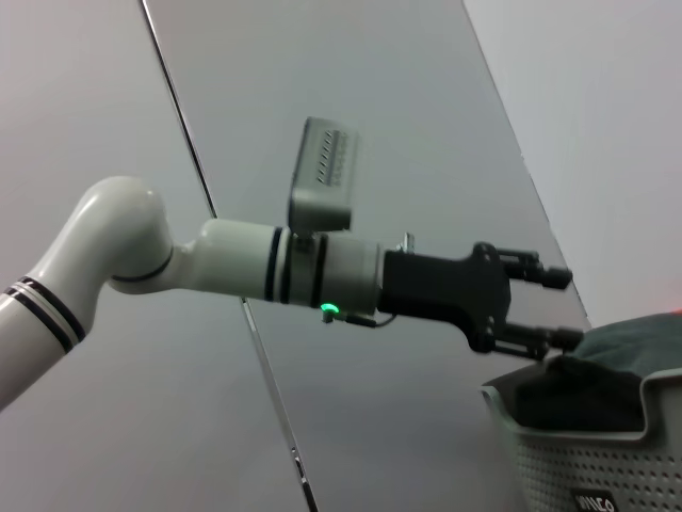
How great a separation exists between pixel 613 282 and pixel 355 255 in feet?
1.355

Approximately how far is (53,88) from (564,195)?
0.616 meters

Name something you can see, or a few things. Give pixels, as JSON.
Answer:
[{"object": "grey bunched towel", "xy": [628, 340]}]

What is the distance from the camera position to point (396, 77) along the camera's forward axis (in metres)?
0.824

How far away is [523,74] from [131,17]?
0.478 meters

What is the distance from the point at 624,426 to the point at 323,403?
0.379 meters

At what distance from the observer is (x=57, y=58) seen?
2.459 ft

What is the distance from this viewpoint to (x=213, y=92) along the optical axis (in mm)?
772

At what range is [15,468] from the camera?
665mm

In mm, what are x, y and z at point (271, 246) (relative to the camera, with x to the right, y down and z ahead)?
(-58, -8, 485)

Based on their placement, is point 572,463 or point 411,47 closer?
point 572,463

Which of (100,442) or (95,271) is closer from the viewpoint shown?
(95,271)

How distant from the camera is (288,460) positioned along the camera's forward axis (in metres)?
0.708

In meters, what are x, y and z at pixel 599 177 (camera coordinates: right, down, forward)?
(0.287, -0.092, 0.743)

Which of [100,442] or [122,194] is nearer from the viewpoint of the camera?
[122,194]

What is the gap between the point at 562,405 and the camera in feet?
1.553

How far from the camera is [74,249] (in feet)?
1.391

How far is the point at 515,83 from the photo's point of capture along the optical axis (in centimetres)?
82.0
